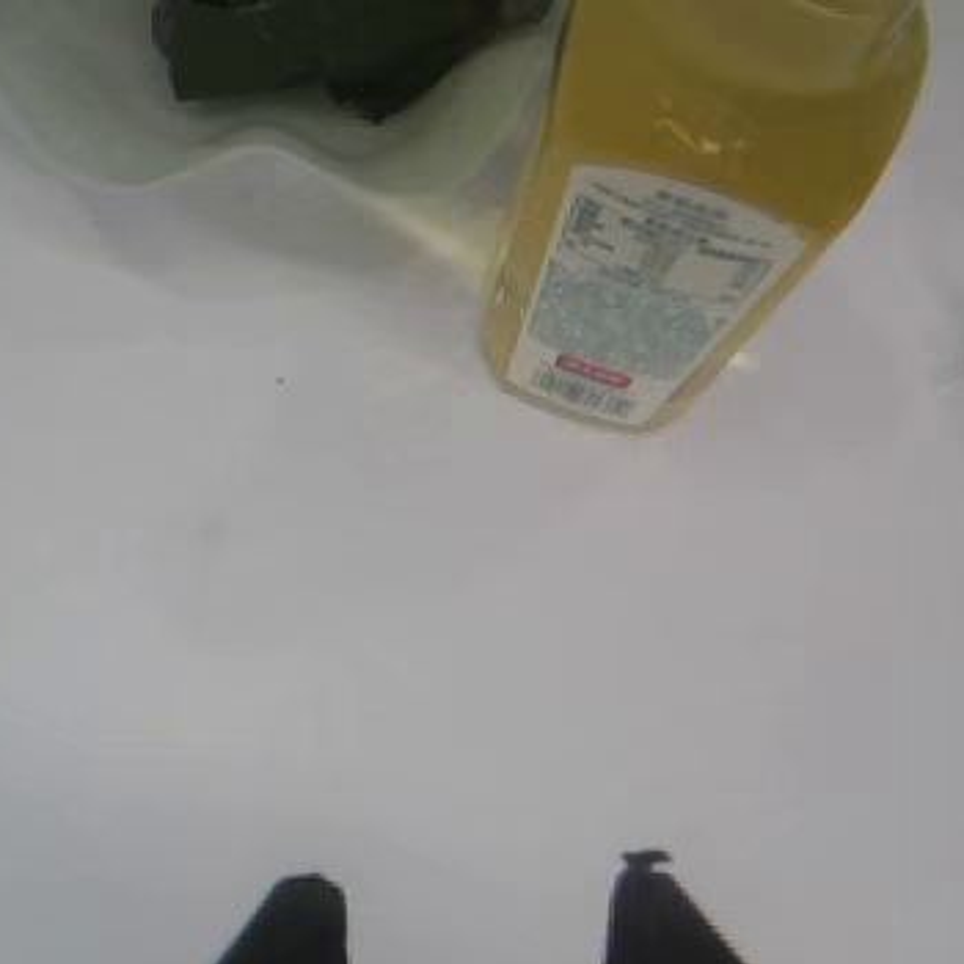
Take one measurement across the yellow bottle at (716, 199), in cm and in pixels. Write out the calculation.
True span ≈ 5.3 cm
Opposite edges: (540, 148), (836, 234)
Apparent span = √((836 - 540)² + (234 - 148)²) = 308 px
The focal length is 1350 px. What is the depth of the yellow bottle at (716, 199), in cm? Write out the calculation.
Distance from the camera = focal length × true span / apparent span = 1350 × 5.3 / 308 = 23.2 cm
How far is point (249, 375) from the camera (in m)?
0.342
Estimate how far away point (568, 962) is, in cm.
32.9
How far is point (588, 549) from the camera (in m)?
0.345
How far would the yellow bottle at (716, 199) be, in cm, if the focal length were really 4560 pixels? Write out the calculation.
Distance from the camera = focal length × true span / apparent span = 4560 × 5.3 / 308 = 78.5 cm
